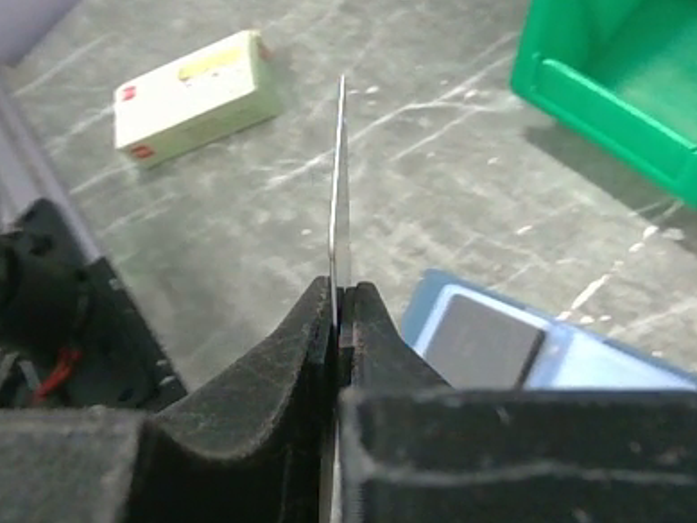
**Question:** Say the depth of the spot at pixel column 520, row 108. In cm, please.
**Answer:** I'd estimate 40.0 centimeters.

**Question:** Say the depth of the spot at pixel column 405, row 197. In cm, please.
**Answer:** I'd estimate 41.4 centimeters.

**Question:** Say the depth of the spot at pixel column 4, row 178. In cm, please.
**Answer:** I'd estimate 57.9 centimeters.

**Question:** Say the depth of the spot at pixel column 352, row 129. In cm, please.
**Answer:** I'd estimate 44.7 centimeters.

